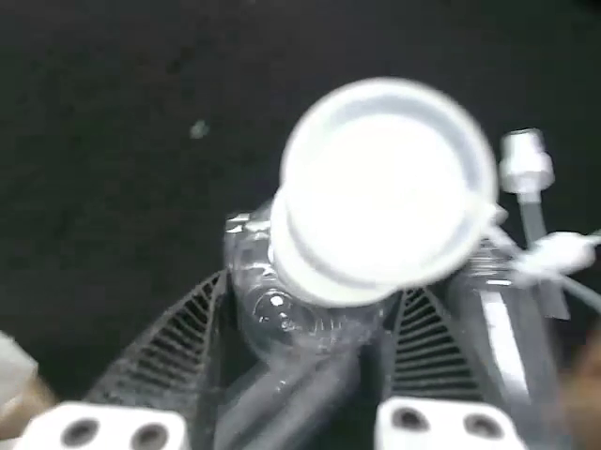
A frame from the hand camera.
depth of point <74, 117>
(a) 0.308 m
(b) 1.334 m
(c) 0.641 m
a

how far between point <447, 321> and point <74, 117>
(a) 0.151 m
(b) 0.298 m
b

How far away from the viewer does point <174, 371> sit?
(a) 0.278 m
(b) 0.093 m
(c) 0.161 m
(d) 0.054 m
b

